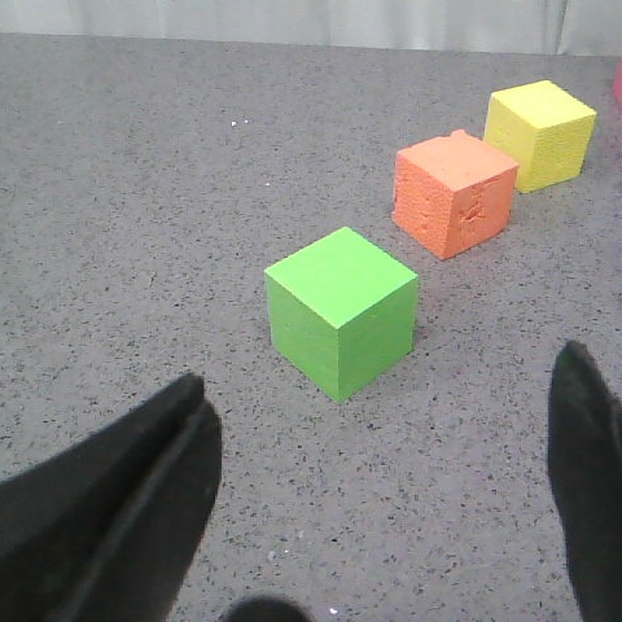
Question: Give the horizontal direction the orange cube at (454, 180) has to move in to be centred in the image. Format: JSON
Answer: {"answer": "left"}

Question: Against the block at (341, 298), is the orange cube at (454, 180) positioned right or left in this shot? Format: JSON
Answer: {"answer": "right"}

Question: Image-space vertical direction needed to move the orange cube at (454, 180) onto the block at (341, 298): up or down? Format: JSON
Answer: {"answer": "down"}

Question: Is the block at (341, 298) too wide to be grasped by fingers that can open only to 6.9 inches? Format: JSON
Answer: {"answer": false}

Question: I need to know whether the orange cube at (454, 180) is narrow enough for fingers that open to 1.5 inches. Is it? Format: JSON
Answer: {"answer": false}

